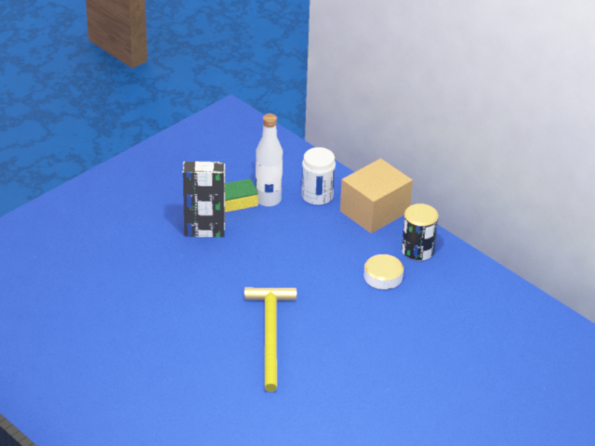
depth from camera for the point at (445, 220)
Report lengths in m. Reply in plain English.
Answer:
The point at (445, 220) sits 4.20 m from the camera.
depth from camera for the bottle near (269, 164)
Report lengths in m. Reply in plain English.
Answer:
The bottle near (269, 164) sits 3.72 m from the camera.
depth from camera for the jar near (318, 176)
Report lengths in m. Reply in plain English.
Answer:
The jar near (318, 176) sits 3.74 m from the camera.
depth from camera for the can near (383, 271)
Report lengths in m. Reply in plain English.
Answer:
The can near (383, 271) sits 3.58 m from the camera.
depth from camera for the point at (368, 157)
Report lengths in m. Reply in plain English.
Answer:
The point at (368, 157) sits 4.32 m from the camera.
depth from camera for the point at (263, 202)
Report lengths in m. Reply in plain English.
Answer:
The point at (263, 202) sits 3.79 m from the camera.
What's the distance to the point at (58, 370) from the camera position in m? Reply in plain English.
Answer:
From the viewpoint of this photo, the point at (58, 370) is 3.37 m away.
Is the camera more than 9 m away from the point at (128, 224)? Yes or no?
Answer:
No
